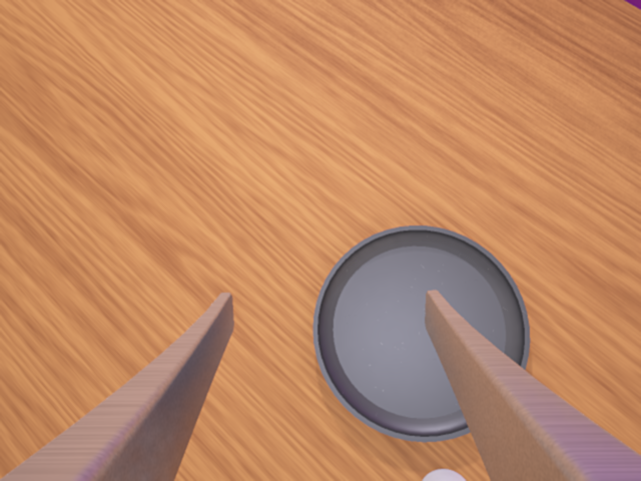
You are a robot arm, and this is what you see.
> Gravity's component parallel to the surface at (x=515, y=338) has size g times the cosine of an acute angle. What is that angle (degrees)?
58
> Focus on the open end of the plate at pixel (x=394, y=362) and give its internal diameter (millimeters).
129
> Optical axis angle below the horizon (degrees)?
75
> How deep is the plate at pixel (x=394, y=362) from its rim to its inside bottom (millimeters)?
8
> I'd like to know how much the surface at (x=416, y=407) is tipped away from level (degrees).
0
